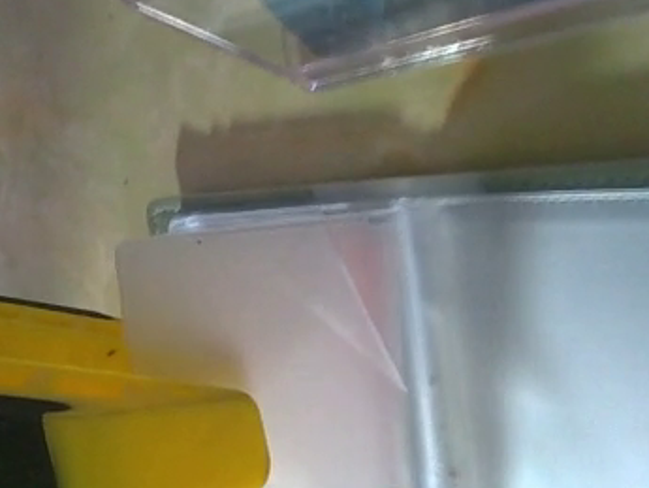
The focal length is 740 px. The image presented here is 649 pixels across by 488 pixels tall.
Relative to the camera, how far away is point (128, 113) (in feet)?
0.689

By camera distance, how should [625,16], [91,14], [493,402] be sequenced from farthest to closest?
[91,14]
[493,402]
[625,16]

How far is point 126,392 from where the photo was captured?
0.348ft

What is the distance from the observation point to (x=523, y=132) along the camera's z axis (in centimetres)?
13.3

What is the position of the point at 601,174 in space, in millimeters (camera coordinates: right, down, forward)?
(46, -12, 124)

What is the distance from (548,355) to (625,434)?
18 mm

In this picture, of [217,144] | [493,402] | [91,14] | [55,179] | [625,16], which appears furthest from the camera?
[55,179]

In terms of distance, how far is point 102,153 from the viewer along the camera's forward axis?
0.732 feet

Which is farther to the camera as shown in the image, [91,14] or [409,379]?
[91,14]

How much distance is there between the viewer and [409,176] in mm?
151

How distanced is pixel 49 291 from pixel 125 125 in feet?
0.277

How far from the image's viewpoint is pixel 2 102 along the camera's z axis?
10.22 inches

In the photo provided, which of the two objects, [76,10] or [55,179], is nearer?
[76,10]

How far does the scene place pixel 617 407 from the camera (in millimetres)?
124

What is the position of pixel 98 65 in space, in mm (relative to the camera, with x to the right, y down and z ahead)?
(-67, -53, 215)

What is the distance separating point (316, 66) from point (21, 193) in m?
0.152

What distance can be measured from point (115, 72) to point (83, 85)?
1.9 cm

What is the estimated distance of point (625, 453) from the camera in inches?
4.90

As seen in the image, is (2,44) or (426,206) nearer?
(426,206)

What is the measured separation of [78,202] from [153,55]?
0.066m

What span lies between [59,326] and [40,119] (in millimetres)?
125

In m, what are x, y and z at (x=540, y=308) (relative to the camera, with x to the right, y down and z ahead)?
(0.038, 0.011, 0.130)

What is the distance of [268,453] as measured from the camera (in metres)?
0.117
